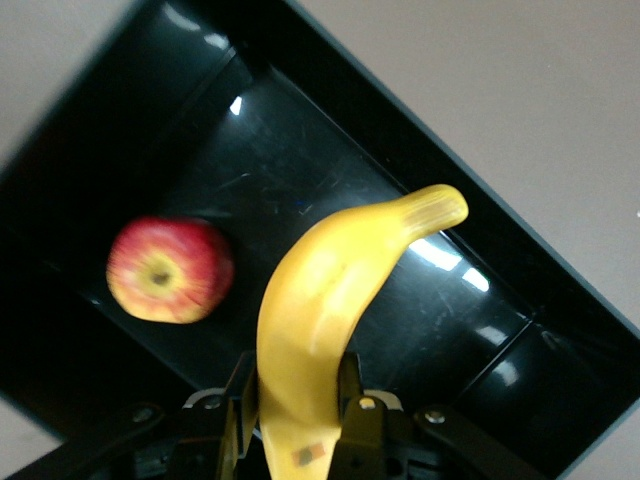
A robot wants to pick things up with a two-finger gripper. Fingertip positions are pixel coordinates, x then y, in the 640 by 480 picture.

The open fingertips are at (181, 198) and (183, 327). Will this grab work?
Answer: Yes

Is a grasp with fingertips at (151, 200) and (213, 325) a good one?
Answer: Yes

